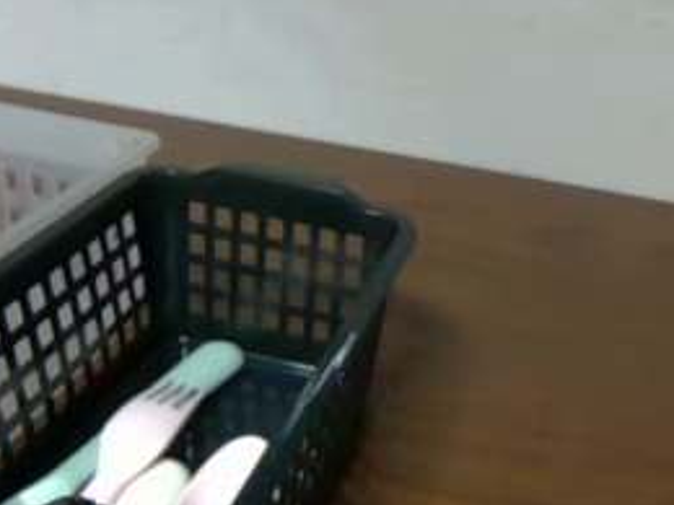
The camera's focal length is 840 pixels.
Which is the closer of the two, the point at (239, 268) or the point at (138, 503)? The point at (138, 503)
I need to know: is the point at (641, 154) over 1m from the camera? No
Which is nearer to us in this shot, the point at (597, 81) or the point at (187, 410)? The point at (187, 410)
